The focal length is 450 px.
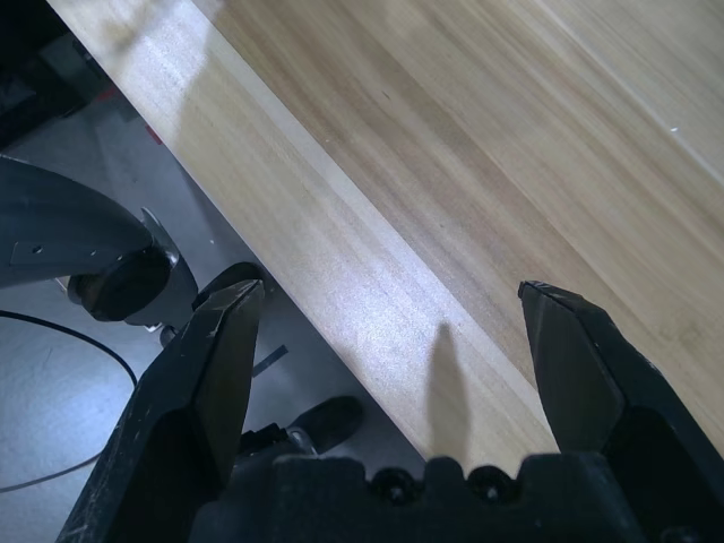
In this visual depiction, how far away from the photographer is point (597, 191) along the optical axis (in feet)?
0.662

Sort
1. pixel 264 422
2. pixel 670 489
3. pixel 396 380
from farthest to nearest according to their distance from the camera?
pixel 264 422
pixel 396 380
pixel 670 489

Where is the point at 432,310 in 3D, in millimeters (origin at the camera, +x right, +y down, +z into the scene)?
(31, 18, 186)

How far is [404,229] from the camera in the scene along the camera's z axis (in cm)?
19.3

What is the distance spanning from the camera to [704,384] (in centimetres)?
18.5

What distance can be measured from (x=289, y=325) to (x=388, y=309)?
578 millimetres

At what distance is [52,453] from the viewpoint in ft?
2.376

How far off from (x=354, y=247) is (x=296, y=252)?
2.4cm

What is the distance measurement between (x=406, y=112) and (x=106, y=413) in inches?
29.67

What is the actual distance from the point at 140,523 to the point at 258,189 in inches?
5.82

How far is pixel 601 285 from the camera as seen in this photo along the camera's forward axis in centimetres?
19.2

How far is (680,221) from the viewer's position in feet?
0.658

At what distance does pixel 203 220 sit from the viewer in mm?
789

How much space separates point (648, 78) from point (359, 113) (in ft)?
0.465

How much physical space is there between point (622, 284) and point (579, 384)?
0.121m

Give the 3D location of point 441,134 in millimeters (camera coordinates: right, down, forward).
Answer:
(39, -61, 205)

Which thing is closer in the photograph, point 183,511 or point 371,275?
point 183,511

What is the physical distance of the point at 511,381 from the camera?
0.595 feet

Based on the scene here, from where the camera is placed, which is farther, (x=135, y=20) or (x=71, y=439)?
(x=71, y=439)

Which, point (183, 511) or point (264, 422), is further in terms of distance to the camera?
point (264, 422)

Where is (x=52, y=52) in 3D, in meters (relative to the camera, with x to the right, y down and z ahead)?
(-0.560, -0.395, 0.824)

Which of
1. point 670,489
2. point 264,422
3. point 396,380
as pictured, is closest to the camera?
point 670,489

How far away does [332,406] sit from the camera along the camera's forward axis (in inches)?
27.03
